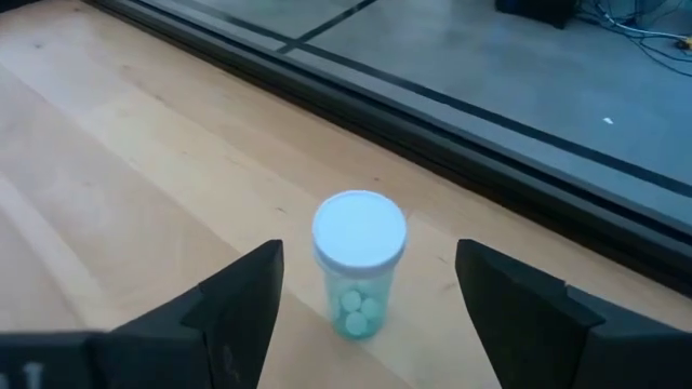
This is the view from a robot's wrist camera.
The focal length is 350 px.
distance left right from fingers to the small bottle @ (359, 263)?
0.007 metres left

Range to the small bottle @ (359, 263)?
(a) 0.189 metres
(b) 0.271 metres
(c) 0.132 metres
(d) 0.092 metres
(d)

